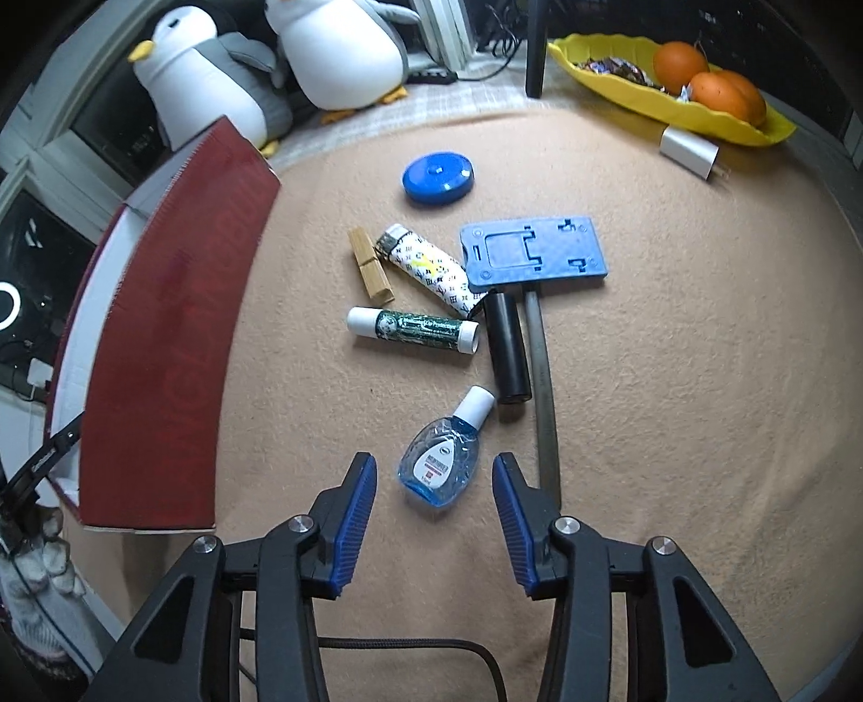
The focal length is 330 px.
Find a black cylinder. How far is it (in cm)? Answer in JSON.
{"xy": [506, 351], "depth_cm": 14.8}
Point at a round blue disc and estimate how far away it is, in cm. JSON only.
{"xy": [438, 176], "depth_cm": 19.6}
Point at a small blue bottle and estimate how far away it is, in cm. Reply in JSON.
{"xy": [439, 465], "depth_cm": 13.7}
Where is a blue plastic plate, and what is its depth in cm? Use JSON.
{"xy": [534, 251], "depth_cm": 15.9}
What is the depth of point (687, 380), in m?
0.134
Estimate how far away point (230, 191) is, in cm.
19.8
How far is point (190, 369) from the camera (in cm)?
17.1
